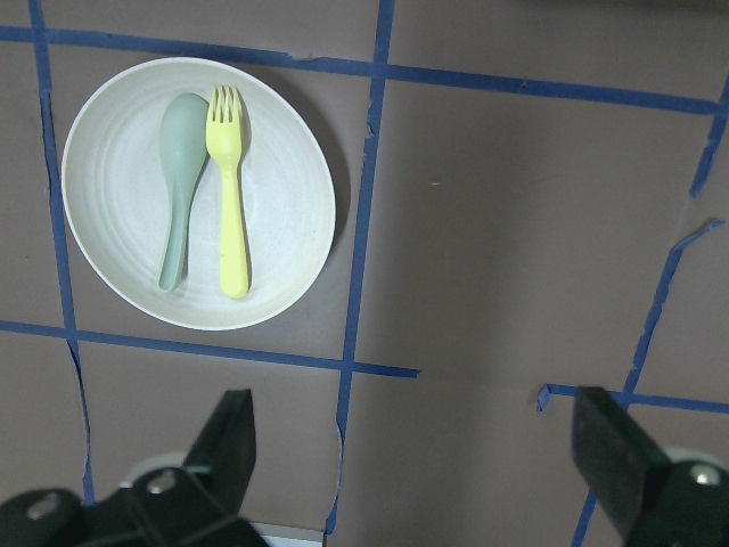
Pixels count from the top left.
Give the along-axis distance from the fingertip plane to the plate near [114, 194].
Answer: 25.1cm
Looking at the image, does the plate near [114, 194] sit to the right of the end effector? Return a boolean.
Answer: False
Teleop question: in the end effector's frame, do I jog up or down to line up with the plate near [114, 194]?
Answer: Up
